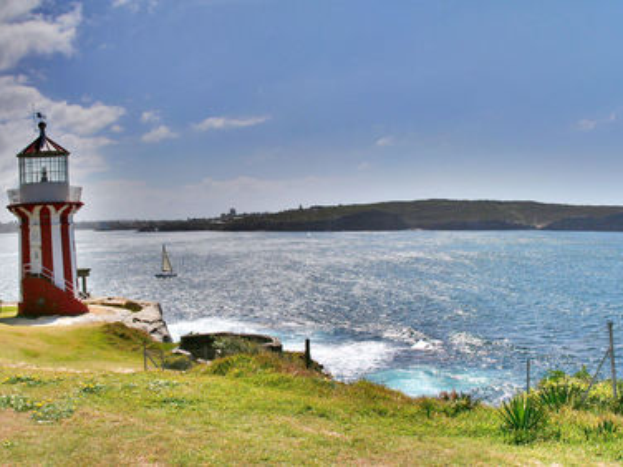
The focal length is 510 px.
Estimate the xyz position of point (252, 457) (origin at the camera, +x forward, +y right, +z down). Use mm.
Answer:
(7807, -849, 3363)

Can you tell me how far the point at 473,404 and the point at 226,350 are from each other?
445 inches

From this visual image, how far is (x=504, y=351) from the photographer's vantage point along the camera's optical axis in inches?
1038

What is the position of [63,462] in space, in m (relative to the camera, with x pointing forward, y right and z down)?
(7.81, -3.49, 3.28)

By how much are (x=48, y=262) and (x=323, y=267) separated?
48.9 m

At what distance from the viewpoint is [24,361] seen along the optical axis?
19.4 metres

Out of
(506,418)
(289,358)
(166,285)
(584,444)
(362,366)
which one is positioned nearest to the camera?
(584,444)

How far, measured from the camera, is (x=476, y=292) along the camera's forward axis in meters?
47.6

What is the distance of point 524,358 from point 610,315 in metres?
14.1

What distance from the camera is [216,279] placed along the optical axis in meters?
66.2

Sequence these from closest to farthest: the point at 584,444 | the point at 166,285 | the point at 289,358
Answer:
the point at 584,444 → the point at 289,358 → the point at 166,285

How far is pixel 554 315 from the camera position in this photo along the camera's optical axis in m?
35.3

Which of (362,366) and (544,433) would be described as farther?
(362,366)

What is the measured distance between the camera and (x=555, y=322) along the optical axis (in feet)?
108

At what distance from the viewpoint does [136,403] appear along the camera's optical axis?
11185 mm

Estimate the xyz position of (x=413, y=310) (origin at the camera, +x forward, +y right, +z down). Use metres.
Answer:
(39.68, 8.13, 6.13)

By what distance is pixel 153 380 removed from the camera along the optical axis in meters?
13.5

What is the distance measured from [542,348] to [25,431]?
81.0 feet

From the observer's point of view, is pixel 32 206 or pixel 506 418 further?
pixel 32 206

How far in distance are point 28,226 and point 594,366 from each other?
28.8 meters

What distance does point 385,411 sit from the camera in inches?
423

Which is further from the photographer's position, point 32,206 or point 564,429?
point 32,206

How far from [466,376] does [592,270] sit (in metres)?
51.1
